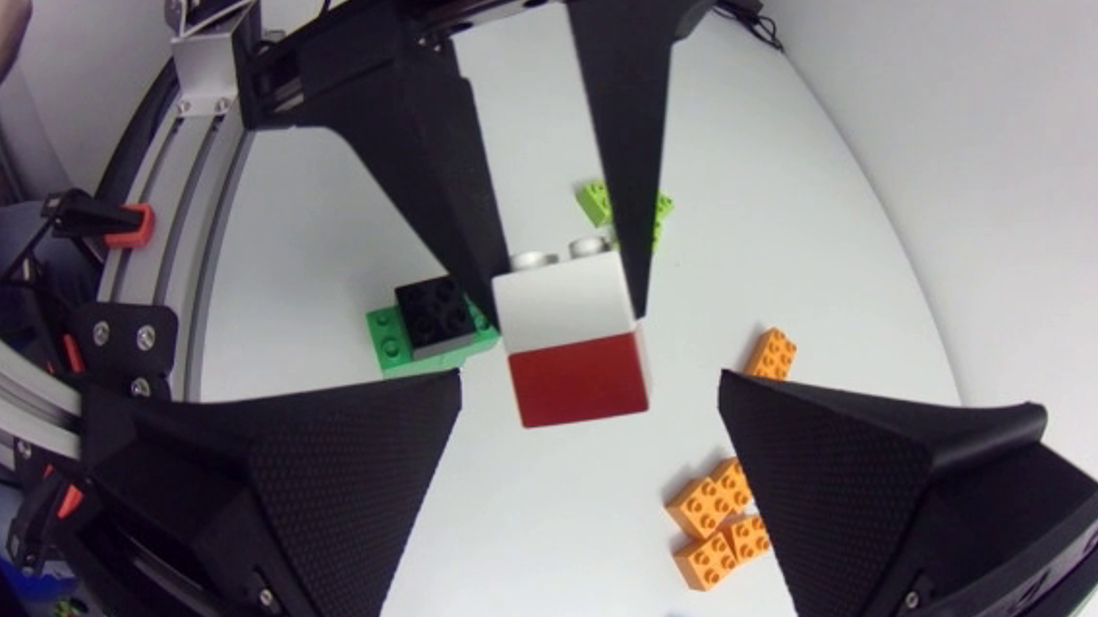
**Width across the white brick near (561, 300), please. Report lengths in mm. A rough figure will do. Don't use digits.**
Eighteen millimetres.

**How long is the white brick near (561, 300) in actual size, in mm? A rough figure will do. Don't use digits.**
Thirty-one millimetres.

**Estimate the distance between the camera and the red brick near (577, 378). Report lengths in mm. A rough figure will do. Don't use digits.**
One hundred one millimetres.

